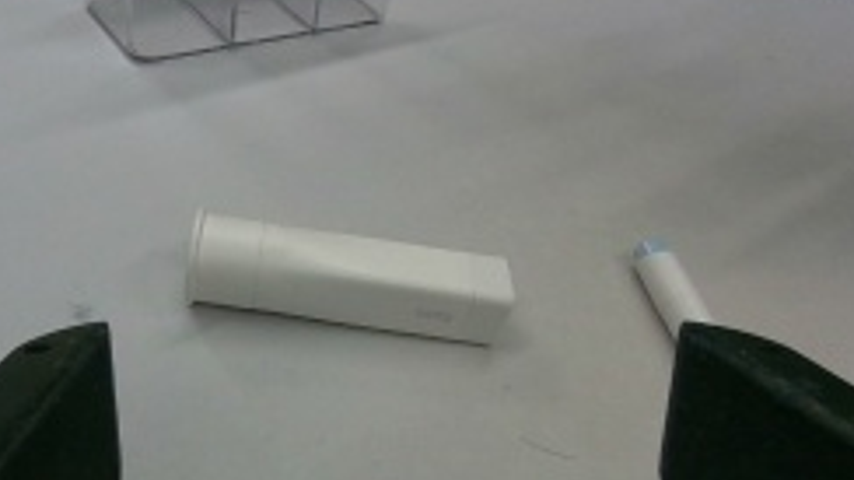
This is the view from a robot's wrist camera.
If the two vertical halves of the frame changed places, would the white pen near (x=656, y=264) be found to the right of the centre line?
no
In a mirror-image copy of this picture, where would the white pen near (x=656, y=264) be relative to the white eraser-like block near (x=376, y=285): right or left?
left
